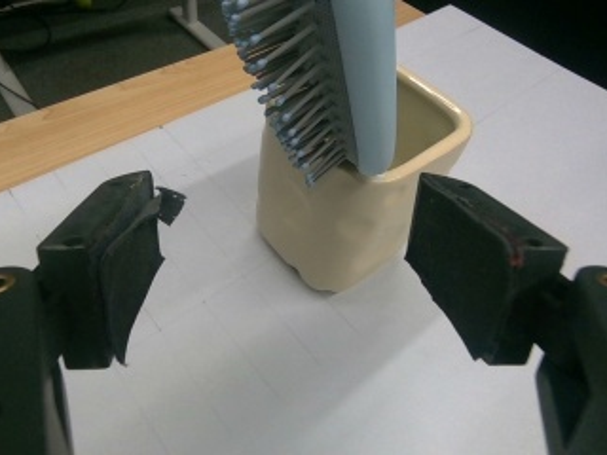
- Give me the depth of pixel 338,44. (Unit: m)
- about 0.102 metres
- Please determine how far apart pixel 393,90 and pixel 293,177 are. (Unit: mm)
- about 90 millimetres
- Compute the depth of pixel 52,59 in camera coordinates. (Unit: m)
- about 1.454 metres
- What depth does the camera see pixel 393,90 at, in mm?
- about 119 millimetres
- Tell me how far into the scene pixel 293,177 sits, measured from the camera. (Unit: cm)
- about 20.3 centimetres
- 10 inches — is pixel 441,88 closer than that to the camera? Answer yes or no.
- no
